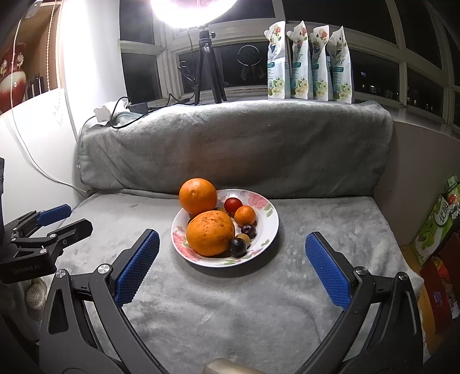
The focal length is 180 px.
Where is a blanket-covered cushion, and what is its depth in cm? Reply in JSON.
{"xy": [230, 144], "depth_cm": 31.6}
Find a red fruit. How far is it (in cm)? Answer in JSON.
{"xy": [233, 205], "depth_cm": 31.6}
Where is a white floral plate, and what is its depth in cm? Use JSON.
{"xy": [269, 214], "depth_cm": 29.1}
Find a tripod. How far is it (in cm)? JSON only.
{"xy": [208, 69], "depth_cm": 36.0}
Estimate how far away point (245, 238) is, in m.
0.26
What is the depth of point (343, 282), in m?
0.06
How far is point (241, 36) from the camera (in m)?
0.75
